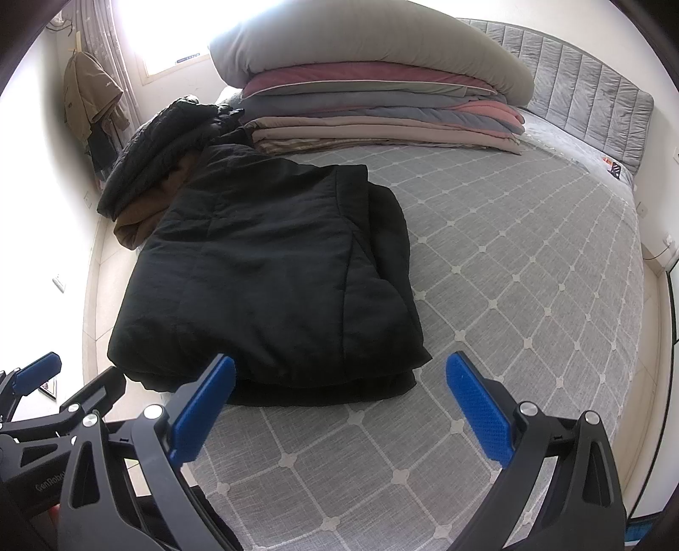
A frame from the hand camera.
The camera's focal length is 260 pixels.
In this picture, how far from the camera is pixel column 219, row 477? Depth: 12.6 centimetres.
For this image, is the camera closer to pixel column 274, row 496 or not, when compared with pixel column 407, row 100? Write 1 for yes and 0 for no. 1
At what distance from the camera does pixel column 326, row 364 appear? It's about 15.4 centimetres away.
